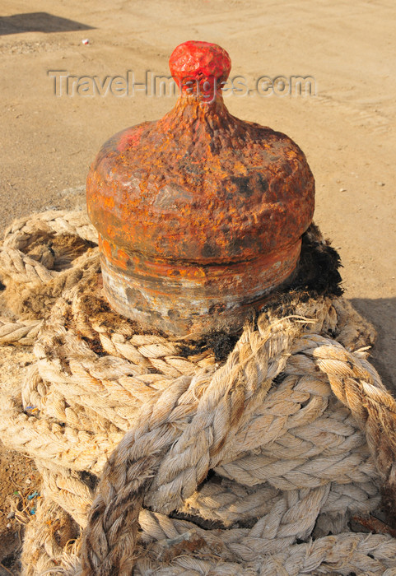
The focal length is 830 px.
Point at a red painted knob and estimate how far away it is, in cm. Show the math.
Pixel: (199, 67)
Edge pixels: (169, 64), (230, 69)
Size in the image = √((230 - 169)² + (69 - 64)²) = 61 px
Actual size ≈ 9.6 cm
Depth = focal length · actual size / size in the image = 830 · 9.6 / 61 = 130.6 cm
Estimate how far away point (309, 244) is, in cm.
156.8
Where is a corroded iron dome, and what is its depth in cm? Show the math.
Pixel: (198, 207)
Edge pixels: (180, 333), (217, 47)
Size in the image = √((217 - 180)² + (333 - 47)²) = 288 px
Actual size ≈ 45.7 cm
Depth = focal length · actual size / size in the image = 830 · 45.7 / 288 = 131.7 cm
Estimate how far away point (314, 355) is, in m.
1.305
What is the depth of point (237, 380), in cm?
124.1
